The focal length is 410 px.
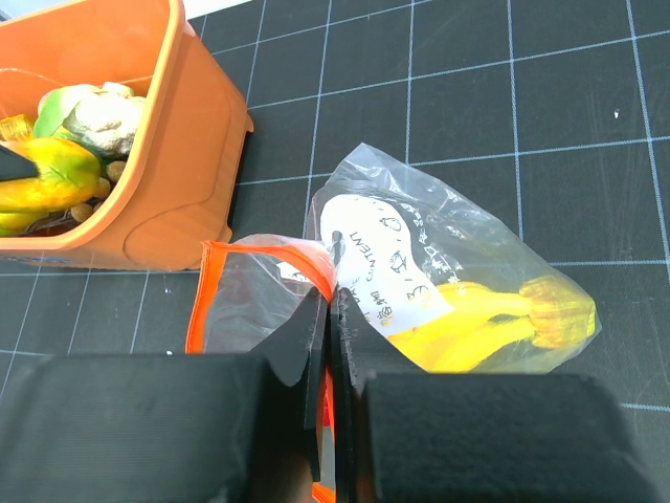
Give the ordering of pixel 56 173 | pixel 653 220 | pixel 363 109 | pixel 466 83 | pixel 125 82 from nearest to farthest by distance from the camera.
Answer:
pixel 653 220, pixel 56 173, pixel 466 83, pixel 363 109, pixel 125 82

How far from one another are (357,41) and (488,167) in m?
0.235

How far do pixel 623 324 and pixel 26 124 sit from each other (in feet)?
2.293

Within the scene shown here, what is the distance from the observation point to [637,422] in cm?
29.0

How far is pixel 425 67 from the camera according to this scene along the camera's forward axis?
0.446 metres

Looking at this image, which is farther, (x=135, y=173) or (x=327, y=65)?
(x=327, y=65)

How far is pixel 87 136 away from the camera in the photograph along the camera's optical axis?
0.452m

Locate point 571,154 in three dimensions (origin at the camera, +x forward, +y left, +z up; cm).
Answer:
(36.3, -20.9, 8.6)

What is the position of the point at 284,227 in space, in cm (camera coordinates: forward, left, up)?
(44.9, 5.7, 2.5)

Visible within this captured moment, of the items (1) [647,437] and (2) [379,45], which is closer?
(1) [647,437]

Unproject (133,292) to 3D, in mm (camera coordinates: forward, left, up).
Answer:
(498, 248, -51)

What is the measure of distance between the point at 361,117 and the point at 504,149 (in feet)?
0.514

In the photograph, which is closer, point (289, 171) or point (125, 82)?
point (289, 171)

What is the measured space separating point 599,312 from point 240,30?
559mm

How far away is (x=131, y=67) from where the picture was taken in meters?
0.518

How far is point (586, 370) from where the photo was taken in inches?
12.22

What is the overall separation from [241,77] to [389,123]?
0.761 ft

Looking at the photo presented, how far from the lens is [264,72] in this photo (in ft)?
1.746

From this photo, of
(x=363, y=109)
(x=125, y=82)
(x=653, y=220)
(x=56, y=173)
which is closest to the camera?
(x=653, y=220)

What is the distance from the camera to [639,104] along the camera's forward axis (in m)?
0.355

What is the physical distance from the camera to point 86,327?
509mm

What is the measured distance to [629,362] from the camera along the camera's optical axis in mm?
302

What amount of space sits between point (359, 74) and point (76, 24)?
1.081ft
